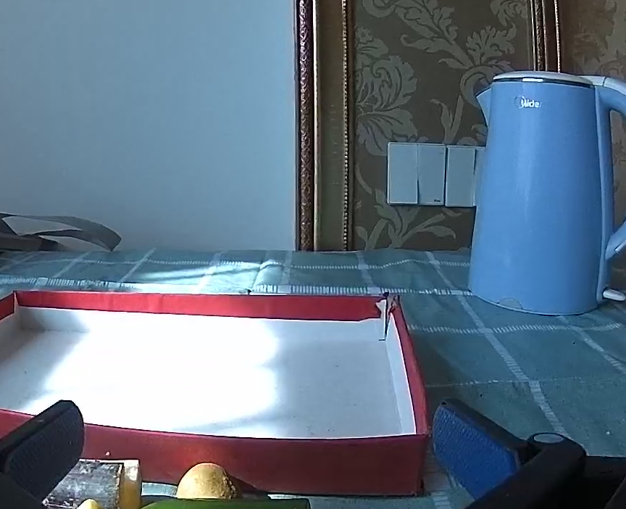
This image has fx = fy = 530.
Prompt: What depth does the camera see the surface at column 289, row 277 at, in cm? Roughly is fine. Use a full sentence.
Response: The range from the camera to the surface at column 289, row 277 is 60 cm.

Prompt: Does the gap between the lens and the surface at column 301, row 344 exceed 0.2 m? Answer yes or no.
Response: yes

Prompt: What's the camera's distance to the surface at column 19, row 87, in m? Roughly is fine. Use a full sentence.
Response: The depth of the surface at column 19, row 87 is 0.80 m.

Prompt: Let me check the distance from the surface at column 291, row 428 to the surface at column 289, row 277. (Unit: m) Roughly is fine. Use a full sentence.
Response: The Euclidean distance from the surface at column 291, row 428 to the surface at column 289, row 277 measures 0.31 m.

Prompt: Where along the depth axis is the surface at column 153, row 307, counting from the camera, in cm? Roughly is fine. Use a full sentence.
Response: The surface at column 153, row 307 is at a depth of 42 cm.

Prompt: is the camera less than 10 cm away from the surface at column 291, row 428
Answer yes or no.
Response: no

